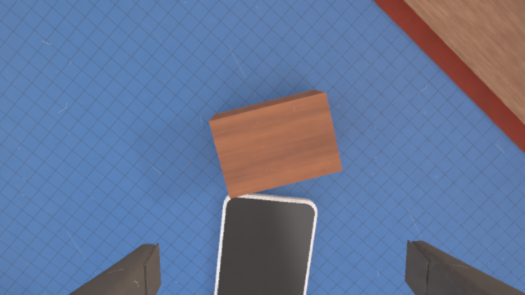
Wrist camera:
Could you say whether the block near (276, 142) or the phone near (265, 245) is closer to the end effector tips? block
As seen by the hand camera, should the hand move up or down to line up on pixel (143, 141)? up
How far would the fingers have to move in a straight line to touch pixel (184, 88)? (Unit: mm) 178
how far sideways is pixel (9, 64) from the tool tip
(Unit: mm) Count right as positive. -182
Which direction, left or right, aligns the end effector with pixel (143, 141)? left
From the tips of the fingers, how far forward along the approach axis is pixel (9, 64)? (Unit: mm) 153
